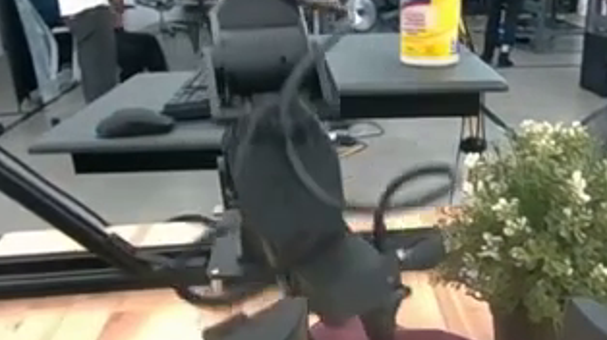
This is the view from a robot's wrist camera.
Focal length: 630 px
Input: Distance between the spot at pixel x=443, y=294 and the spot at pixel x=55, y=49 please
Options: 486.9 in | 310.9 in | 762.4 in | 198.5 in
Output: 198.5 in
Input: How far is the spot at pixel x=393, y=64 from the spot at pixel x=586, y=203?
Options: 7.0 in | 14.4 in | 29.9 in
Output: 29.9 in
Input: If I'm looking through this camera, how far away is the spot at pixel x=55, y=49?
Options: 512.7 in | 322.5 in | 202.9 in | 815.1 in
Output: 202.9 in
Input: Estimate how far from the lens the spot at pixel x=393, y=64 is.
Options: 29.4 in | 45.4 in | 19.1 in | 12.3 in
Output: 45.4 in
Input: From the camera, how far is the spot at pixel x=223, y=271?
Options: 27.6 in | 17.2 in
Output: 27.6 in
